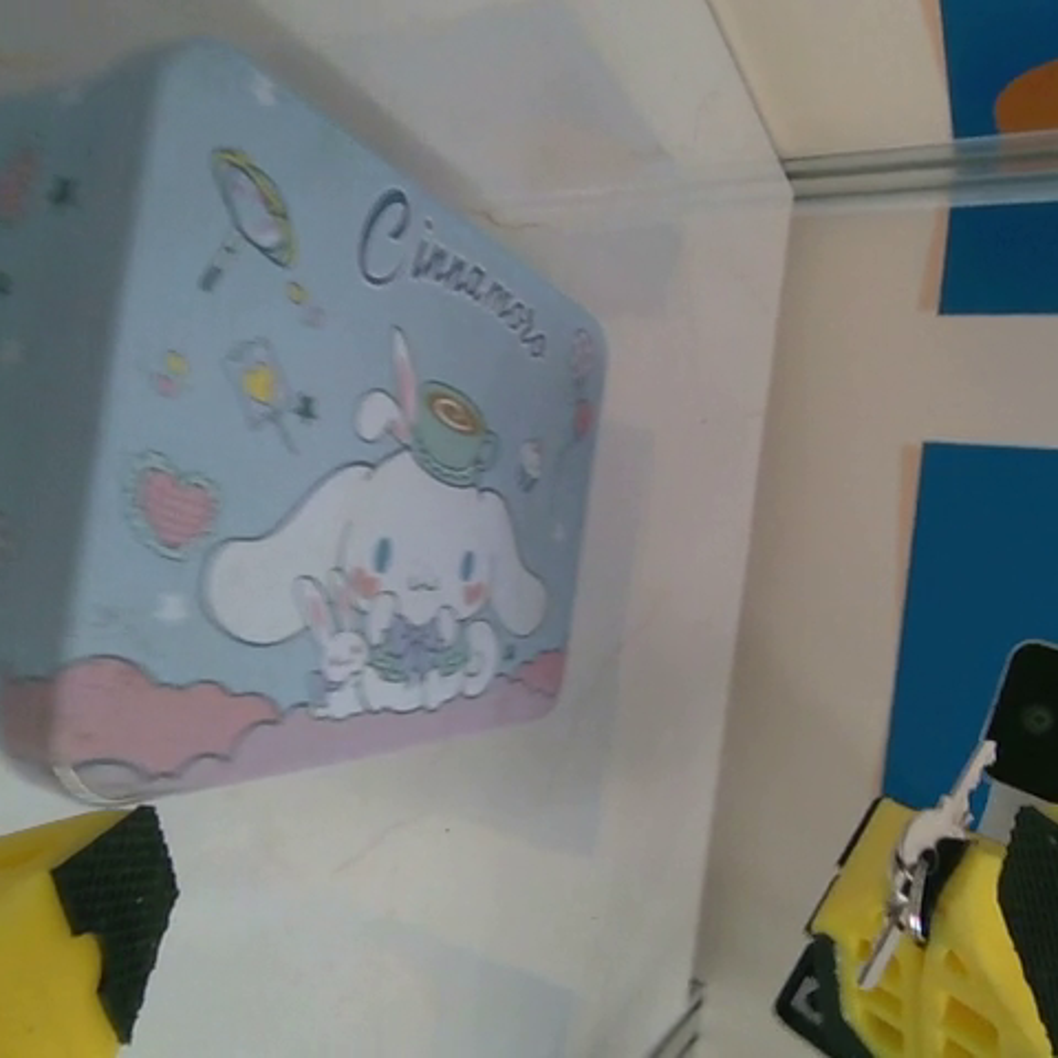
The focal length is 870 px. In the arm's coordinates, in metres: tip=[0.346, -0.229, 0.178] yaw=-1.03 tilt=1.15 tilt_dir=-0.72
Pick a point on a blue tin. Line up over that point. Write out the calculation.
Blue tin: at (232, 419)
Going straight down, the gripper lands at: (53, 718)
Offset right in the picture ~ 0.034 m
Offset up in the picture ~ 0.044 m
Picture right, in the arm's axes = (cos(yaw), sin(yaw)) = (cos(-1.03), sin(-1.03)) = (0.515, -0.857)
Picture up, in the arm's axes = (-sin(yaw), cos(yaw)) = (0.857, 0.515)
Move = offset right * picture right + offset up * picture up = 0.034 * (0.515, -0.857) + 0.044 * (0.857, 0.515) = (0.055, -0.006) m
Target = tip + move = (0.346, -0.229) + (0.055, -0.006) = (0.401, -0.235) m
Length of the move = sqrt(0.055**2 + (-0.006)**2) = 0.055 m
Already lined up (within 0.02 m)? 0.055 >= 0.02, so no
